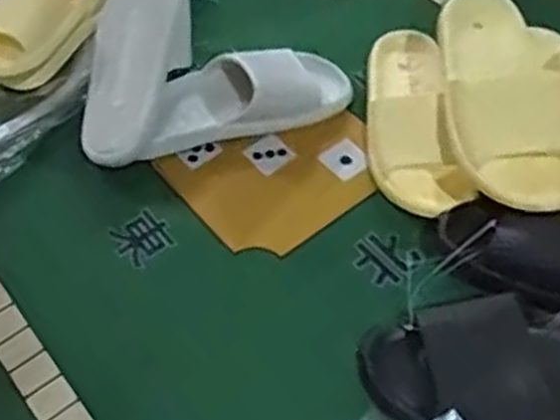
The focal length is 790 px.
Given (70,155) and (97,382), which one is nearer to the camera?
(97,382)

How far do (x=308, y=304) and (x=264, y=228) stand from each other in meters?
0.096

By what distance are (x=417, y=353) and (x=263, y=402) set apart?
13.9cm

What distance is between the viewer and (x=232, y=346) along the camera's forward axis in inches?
28.70

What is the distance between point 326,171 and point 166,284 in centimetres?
20.7

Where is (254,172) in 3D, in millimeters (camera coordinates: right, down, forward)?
(-29, -40, 839)

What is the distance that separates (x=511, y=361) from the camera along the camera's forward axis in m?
0.692

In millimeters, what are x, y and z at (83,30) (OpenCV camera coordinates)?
(-226, -206, 883)

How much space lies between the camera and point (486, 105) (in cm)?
76.7

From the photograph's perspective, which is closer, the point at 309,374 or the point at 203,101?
the point at 309,374

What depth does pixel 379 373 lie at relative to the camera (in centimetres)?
70.9

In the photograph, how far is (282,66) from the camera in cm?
84.8

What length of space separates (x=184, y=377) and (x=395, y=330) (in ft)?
0.624

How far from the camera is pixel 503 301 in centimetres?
70.4

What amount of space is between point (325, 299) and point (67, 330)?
243mm

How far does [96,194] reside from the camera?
0.803m

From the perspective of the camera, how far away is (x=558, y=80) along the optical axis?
0.745 meters

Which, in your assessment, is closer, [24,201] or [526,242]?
[526,242]

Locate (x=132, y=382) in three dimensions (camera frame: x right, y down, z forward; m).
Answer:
(-0.133, 0.154, 0.706)

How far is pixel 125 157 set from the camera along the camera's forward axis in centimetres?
81.2

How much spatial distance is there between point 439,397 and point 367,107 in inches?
12.27
